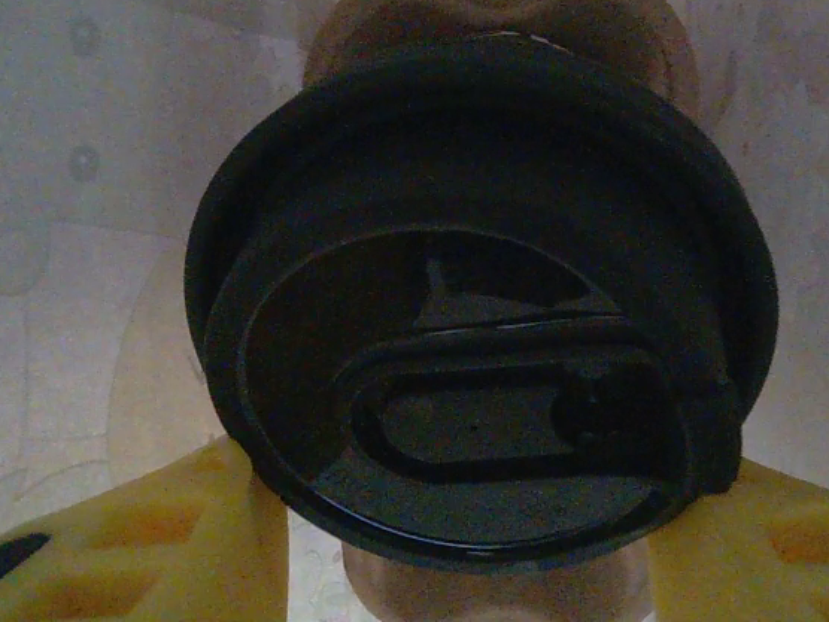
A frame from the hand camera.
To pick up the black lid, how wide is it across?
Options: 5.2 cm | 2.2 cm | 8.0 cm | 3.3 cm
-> 8.0 cm
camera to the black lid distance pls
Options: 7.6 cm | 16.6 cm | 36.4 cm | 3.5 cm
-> 7.6 cm
